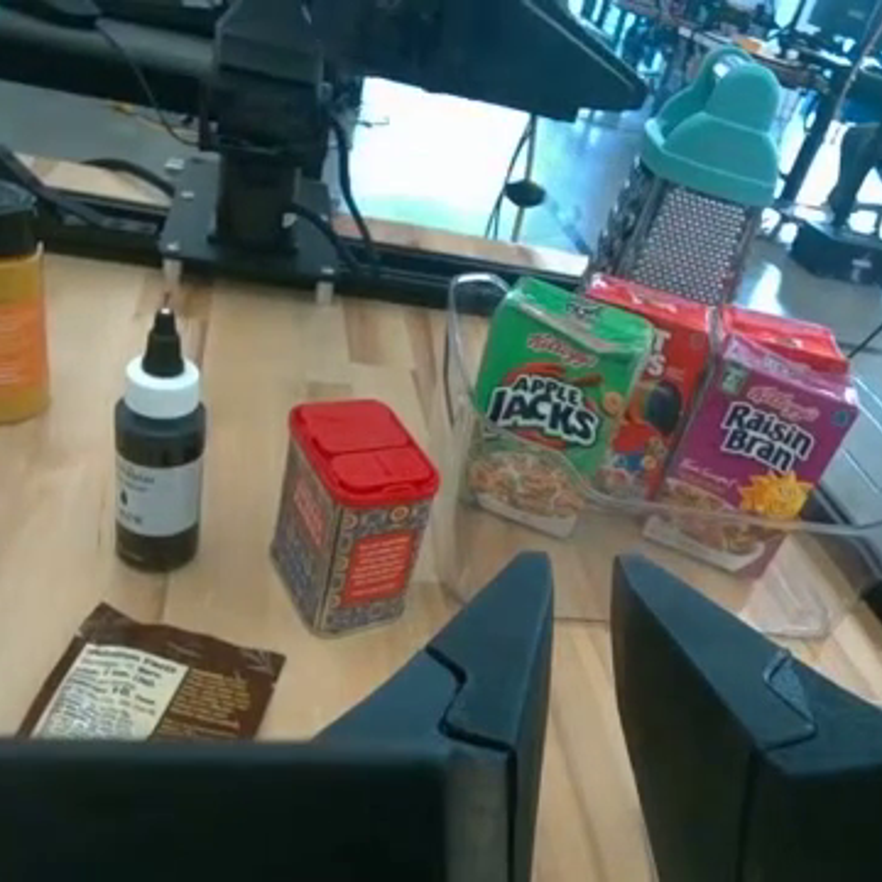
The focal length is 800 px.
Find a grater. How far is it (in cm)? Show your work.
Pixel: (699, 192)
Edges: (642, 152), (767, 202)
Size in the image = √((767 - 642)² + (202 - 152)²) = 135 px
Real size ≈ 7.9 cm
Distance from the camera = focal length · real size / size in the image = 800 · 7.9 / 135 = 46.8 cm
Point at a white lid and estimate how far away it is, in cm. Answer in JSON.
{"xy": [160, 395], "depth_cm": 30.2}
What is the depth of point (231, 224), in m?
0.581
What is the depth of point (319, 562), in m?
0.328
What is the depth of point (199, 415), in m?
0.319
